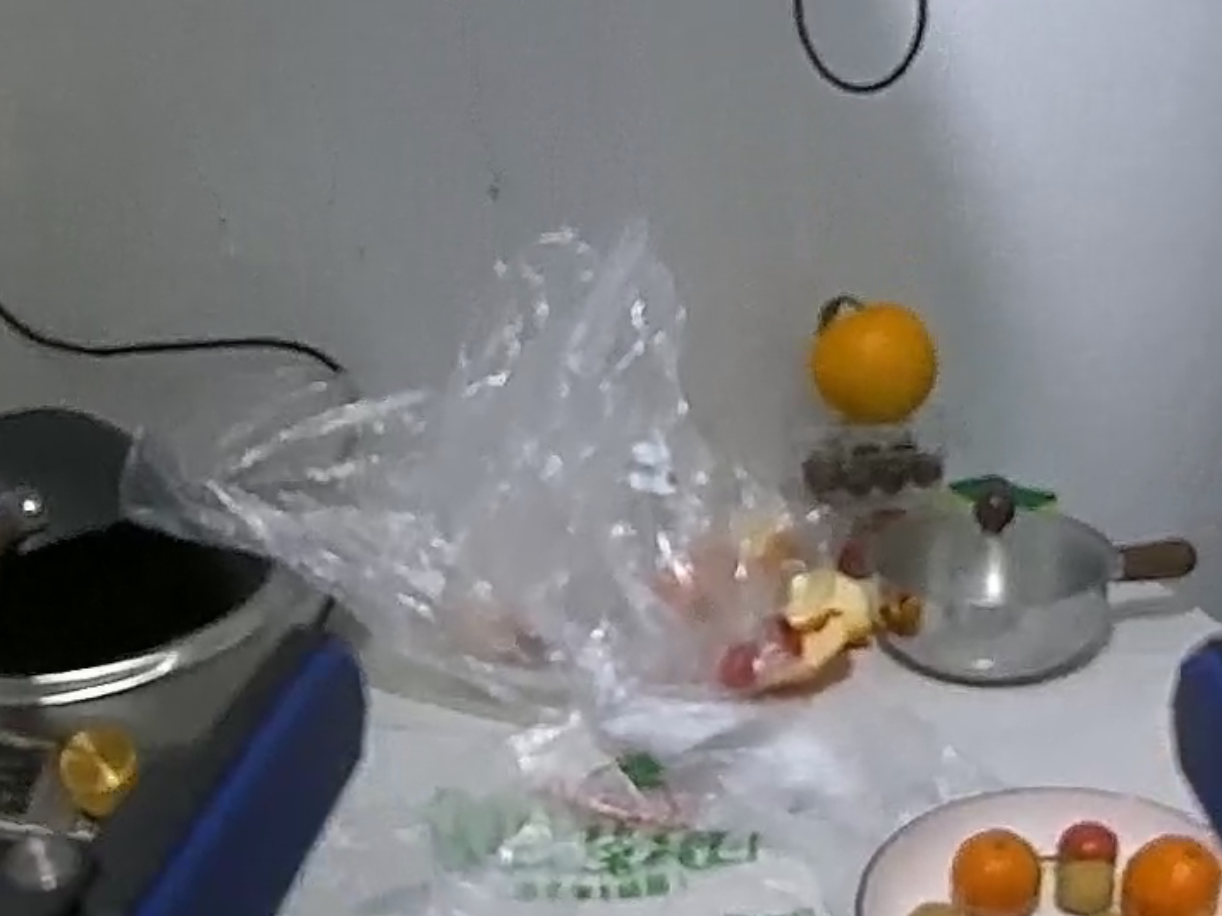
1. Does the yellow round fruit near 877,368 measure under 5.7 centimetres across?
no
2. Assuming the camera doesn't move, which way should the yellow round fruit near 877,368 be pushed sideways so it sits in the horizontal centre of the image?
left
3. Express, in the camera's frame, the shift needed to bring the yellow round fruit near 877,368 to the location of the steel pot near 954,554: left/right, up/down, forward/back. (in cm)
4.2 centimetres right; 12.2 centimetres down; 9.5 centimetres back
